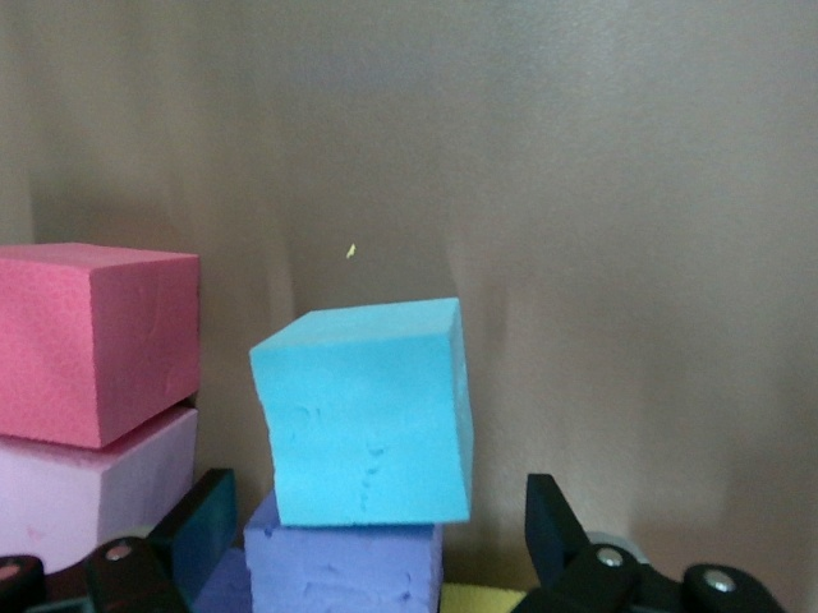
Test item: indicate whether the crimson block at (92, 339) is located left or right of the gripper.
left
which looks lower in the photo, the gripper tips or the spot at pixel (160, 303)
the gripper tips
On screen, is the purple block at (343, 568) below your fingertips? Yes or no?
yes
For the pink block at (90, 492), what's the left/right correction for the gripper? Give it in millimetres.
97 to the left
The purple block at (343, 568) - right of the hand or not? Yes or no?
no
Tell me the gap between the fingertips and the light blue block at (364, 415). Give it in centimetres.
3.8
